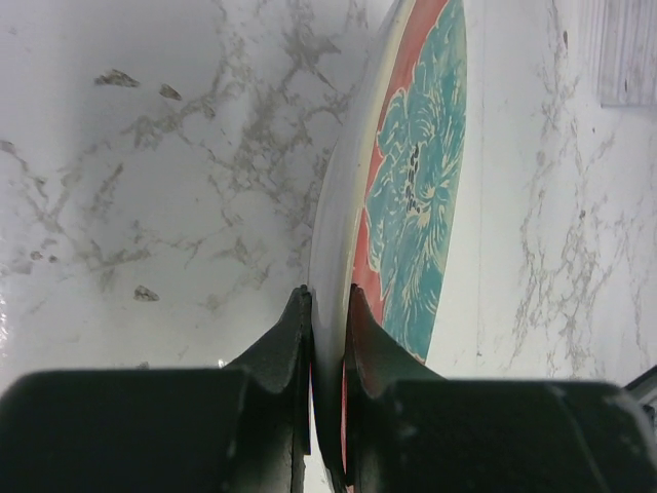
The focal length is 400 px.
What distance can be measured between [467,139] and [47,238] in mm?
257

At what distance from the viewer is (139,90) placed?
0.169 m

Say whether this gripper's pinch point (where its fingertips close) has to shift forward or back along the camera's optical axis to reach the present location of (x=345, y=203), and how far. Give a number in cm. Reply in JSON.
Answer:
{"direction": "back", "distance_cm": 4.5}

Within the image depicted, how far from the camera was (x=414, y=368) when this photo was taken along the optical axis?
7.9 cm

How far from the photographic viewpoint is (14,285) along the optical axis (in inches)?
6.04

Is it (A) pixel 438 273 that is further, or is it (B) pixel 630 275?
(B) pixel 630 275

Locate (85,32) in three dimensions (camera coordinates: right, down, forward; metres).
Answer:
(-0.098, -0.085, 0.157)

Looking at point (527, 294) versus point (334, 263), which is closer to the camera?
point (334, 263)

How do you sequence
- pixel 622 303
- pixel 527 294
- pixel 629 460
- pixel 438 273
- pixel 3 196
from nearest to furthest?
1. pixel 629 460
2. pixel 3 196
3. pixel 438 273
4. pixel 527 294
5. pixel 622 303

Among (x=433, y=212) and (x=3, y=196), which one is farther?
(x=433, y=212)

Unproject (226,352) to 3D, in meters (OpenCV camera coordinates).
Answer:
(-0.055, 0.053, 0.205)

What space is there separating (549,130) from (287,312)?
328 millimetres

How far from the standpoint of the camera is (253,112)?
198 mm

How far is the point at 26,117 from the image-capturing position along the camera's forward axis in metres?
0.149

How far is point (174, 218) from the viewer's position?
7.21 inches

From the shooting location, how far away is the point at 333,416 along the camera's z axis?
0.325ft

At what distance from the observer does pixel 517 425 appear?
3.1 centimetres

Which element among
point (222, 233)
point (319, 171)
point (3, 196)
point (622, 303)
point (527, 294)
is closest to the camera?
point (3, 196)

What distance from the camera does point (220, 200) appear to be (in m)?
0.194

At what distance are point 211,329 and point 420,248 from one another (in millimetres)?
122

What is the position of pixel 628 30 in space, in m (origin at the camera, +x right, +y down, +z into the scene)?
(0.300, -0.222, 0.406)

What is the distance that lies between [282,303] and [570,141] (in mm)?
314

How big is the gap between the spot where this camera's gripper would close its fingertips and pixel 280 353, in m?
0.063

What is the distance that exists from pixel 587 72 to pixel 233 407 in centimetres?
44.9

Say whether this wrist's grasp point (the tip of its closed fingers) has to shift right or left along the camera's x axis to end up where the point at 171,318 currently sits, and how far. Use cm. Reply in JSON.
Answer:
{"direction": "left", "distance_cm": 7.4}

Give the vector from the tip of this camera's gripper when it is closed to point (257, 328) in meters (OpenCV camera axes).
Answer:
(-0.039, 0.024, 0.064)

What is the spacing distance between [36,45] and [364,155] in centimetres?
13.7
